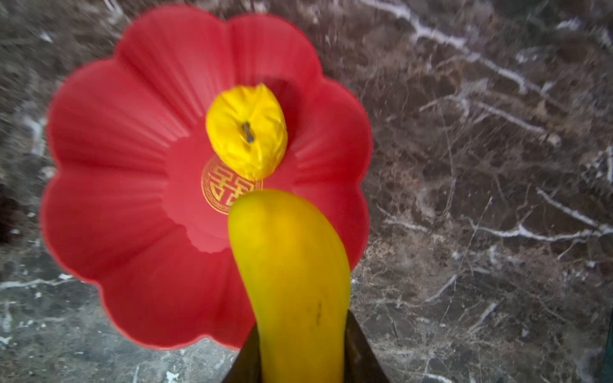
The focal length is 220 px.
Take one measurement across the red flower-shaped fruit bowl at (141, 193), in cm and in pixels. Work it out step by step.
Real span ≈ 23.8 cm
Opposite edges: (80, 279), (325, 78)
Apparent span = √((325 − 80)² + (279 − 78)²) = 317 px
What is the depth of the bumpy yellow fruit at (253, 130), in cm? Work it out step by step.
Real span ≈ 5.7 cm
Opposite edges: (212, 145), (284, 120)
Apparent span = √((284 − 212)² + (145 − 120)²) = 76 px
Depth = focal length × real span ÷ apparent span = 220 × 5.7 ÷ 76 = 16.5 cm
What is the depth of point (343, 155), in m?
0.187
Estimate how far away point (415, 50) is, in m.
0.233
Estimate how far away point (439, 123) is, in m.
0.233
